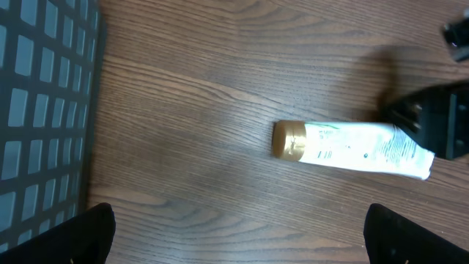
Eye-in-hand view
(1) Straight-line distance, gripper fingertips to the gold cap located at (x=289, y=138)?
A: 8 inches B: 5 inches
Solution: A
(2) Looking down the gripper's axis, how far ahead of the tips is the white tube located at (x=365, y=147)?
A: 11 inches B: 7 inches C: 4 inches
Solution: B
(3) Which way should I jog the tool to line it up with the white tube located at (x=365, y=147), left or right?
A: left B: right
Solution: B
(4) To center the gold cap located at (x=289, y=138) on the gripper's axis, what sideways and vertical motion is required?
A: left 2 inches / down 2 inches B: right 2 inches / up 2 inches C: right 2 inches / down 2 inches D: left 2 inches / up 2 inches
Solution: C
